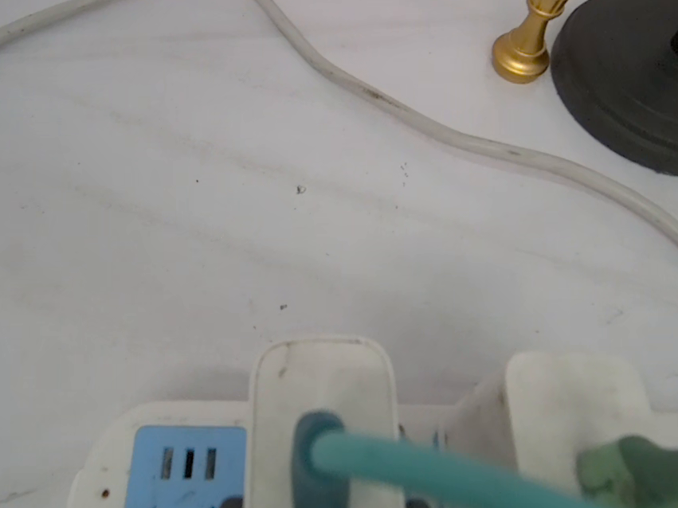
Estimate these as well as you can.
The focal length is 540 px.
(1) How far from the camera would you say the power strip at 185,489 is, in centimetres? Digits only.
Solution: 15.2
(2) How far from the camera would you say the surface at 355,7 is, in centimetres? Digits only.
Solution: 29.1
(3) How far from the camera would you say the surface at 545,160 is, in centimetres? Digits only.
Solution: 25.1
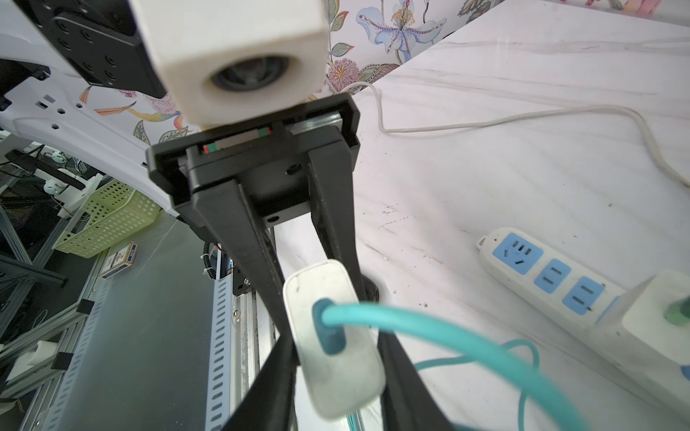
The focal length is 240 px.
(4) How far from the camera would you say the surface at 477,93 is, in centimetres? Digits only.
Solution: 44.4
(5) How far from the camera would you say the white power strip at 541,268 is, in centimetres? Digits only.
Solution: 24.1
(6) How far from the camera would you say the surface at 383,122 is, in centimetres? Digits only.
Solution: 51.3
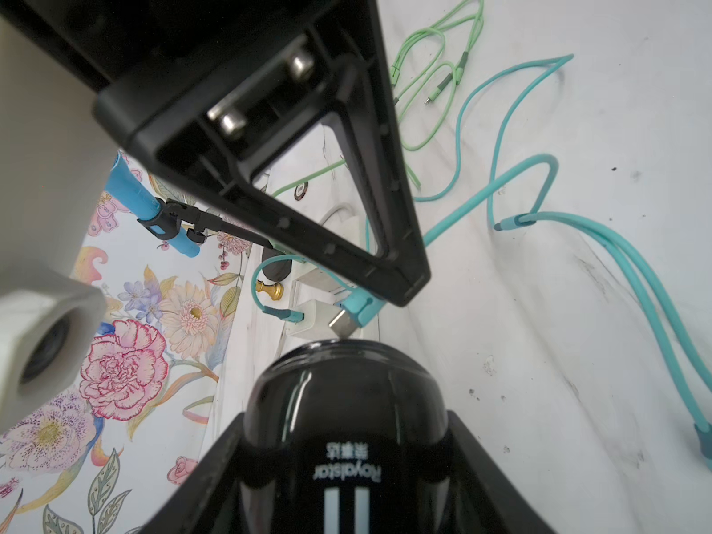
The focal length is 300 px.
(7) How far from the camera would you say the surface at 661,211 is, in centimetres? Digits only.
Solution: 18.5
(8) How far from the camera would you say the surface at 414,236 is, in centimetres? Digits only.
Solution: 9.3
(9) How far from the camera would you say the shaver at 343,430 is, in centimetres? Digits only.
Solution: 6.8
